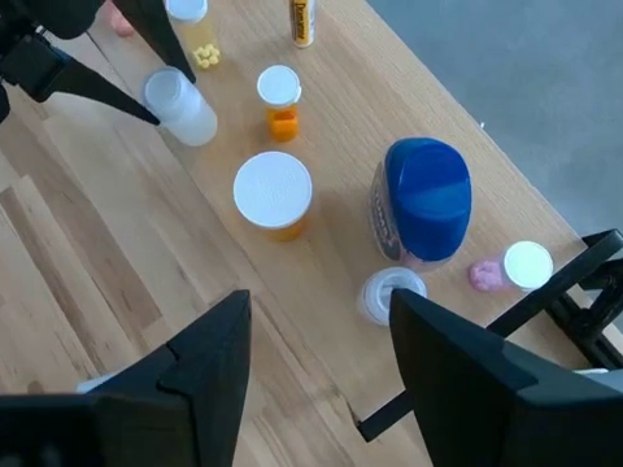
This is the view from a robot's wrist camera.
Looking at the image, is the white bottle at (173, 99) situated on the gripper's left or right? left
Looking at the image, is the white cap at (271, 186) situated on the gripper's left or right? left
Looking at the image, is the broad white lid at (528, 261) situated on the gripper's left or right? right
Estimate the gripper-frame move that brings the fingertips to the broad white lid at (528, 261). right: 0.121 m; down: 0.038 m; forward: 0.113 m
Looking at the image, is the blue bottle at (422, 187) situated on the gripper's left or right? right
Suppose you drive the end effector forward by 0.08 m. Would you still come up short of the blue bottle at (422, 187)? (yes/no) yes
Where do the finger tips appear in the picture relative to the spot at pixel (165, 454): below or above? above
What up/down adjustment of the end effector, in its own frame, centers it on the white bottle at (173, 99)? up: 0.043 m
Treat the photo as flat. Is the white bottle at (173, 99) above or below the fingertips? above
